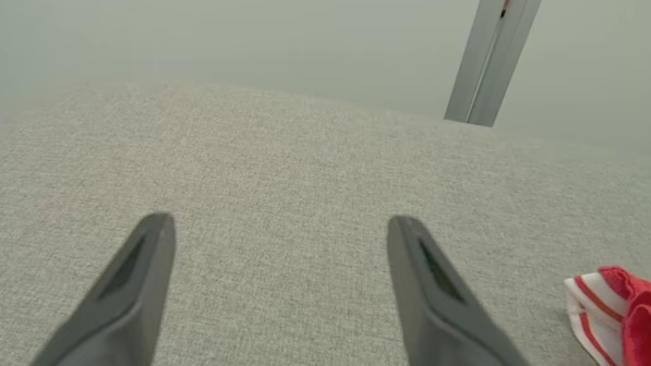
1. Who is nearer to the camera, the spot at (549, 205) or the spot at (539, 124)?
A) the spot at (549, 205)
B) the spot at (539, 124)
A
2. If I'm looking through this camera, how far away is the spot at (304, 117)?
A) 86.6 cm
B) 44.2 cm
B
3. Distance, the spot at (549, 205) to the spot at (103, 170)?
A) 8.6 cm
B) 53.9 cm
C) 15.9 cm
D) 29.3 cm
D
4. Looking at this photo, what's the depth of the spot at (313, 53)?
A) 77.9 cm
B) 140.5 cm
A
